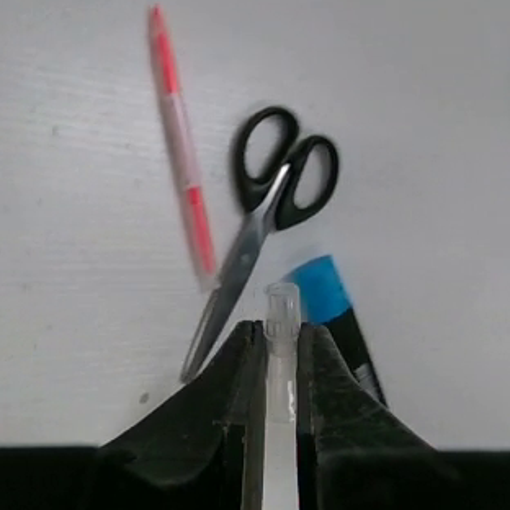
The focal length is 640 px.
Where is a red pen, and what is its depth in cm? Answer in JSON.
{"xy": [174, 116], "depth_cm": 32.2}
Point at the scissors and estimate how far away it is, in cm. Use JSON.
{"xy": [268, 206], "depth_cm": 35.0}
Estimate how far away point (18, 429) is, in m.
0.286
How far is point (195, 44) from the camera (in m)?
0.333
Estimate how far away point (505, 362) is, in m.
0.456
